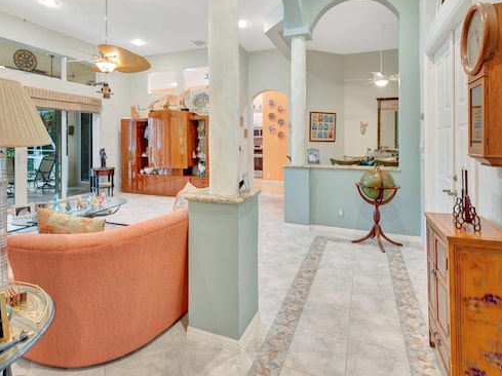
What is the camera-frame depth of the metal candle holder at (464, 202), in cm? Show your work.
Opposite edges: (463, 168), (479, 232)
Physical span across the line of sight ≈ 34.0 cm
Span in pixels = √((479 - 463)² + (232 - 168)²) = 66 px
Focal length ≈ 300 px
Depth = focal length · physical span / span in pixels = 300 · 34.0 / 66 = 154.5 cm
